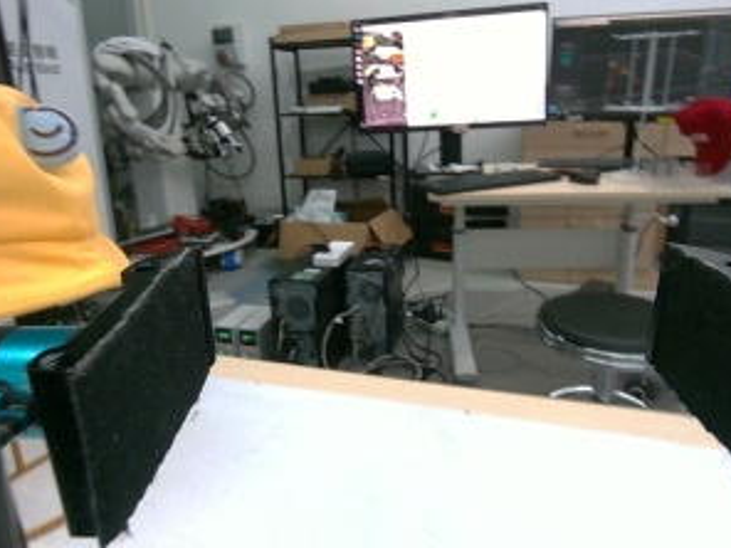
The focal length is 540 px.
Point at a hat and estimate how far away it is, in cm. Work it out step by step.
Location: (710, 119)
Edge pixels: (702, 100), (727, 159)
Apparent span = √((727 - 702)² + (159 - 100)²) = 64 px
True span ≈ 16.8 cm
Depth = focal length · true span / apparent span = 540 · 16.8 / 64 = 141.8 cm
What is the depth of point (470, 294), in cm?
252.1
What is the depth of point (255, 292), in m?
2.62
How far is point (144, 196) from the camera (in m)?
3.03
